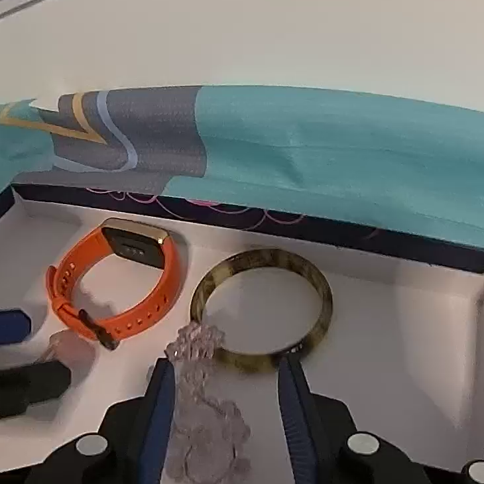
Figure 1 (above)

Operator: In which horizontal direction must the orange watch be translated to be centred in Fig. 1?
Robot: Right
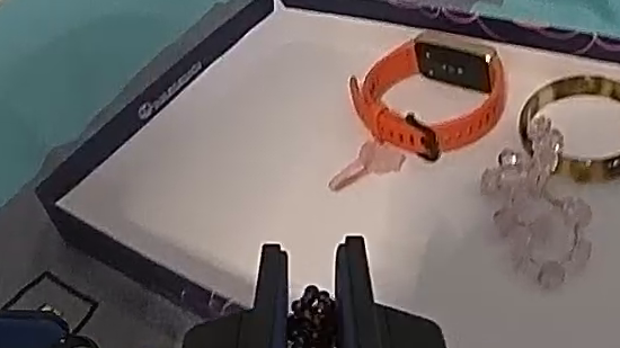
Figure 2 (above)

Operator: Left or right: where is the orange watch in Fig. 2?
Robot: Right
